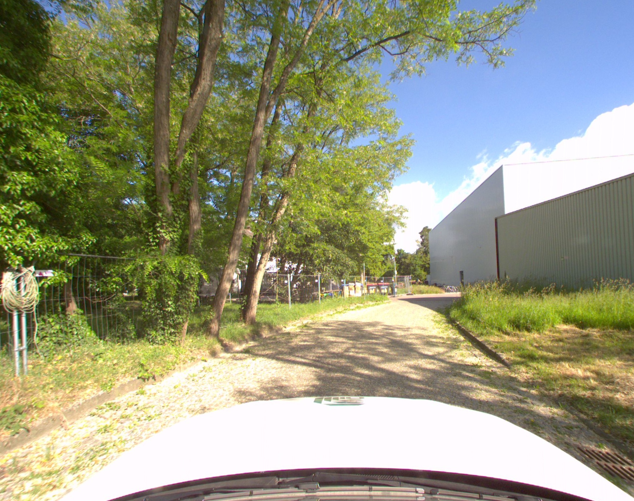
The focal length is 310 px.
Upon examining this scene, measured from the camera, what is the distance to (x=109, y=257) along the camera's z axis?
6525mm

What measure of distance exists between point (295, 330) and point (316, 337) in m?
1.83

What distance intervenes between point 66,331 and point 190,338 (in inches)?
92.0

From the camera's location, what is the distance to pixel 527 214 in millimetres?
16948

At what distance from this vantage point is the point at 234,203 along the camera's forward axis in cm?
853

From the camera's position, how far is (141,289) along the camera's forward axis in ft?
19.9

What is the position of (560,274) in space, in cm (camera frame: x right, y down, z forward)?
(1152, 112, 1386)

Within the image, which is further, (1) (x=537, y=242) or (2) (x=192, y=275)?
(1) (x=537, y=242)

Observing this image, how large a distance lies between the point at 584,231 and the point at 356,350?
11.9m

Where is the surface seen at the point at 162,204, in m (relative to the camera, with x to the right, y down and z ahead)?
(-2.69, -0.78, 5.75)

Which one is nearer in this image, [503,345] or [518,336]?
[503,345]

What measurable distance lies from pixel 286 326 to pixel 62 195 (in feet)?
26.2

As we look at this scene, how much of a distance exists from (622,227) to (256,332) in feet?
42.7

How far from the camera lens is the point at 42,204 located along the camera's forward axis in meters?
5.12

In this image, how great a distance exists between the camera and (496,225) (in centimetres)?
2132

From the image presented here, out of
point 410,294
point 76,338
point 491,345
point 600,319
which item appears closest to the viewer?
point 76,338

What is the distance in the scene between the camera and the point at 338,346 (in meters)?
7.34

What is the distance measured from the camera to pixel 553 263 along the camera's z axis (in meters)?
14.4

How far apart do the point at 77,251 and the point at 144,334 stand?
6.45 feet

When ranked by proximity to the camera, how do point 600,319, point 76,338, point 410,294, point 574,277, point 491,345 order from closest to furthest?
point 76,338 → point 491,345 → point 600,319 → point 574,277 → point 410,294

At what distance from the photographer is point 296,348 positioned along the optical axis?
7.41m

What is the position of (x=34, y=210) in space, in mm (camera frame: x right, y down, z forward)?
(-3598, -478, 4266)

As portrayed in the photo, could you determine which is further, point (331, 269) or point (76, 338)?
point (331, 269)
